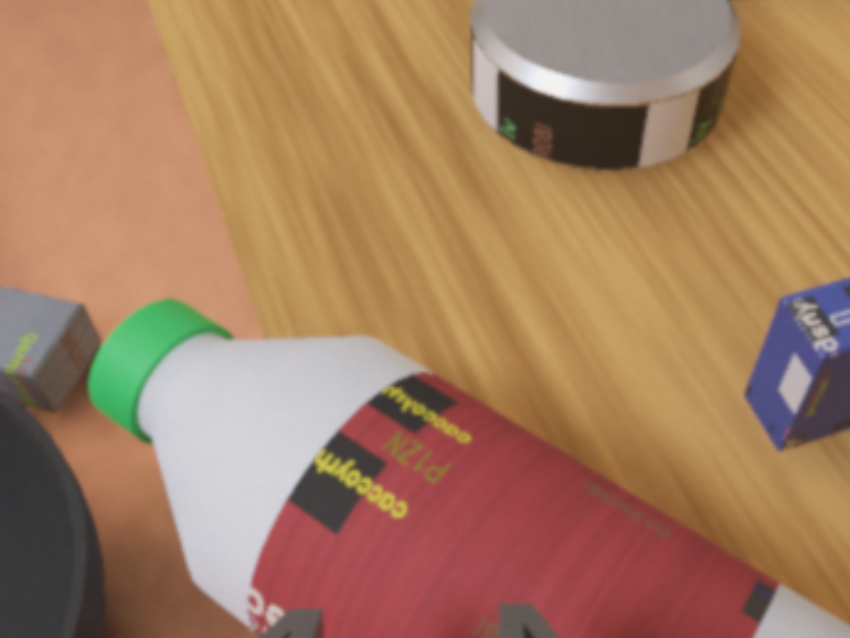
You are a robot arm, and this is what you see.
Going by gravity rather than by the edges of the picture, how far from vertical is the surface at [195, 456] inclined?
42°
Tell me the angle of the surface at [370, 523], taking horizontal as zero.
21°
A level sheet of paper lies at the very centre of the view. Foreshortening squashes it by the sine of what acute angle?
52°
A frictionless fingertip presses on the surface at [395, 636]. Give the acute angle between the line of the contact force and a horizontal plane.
45°
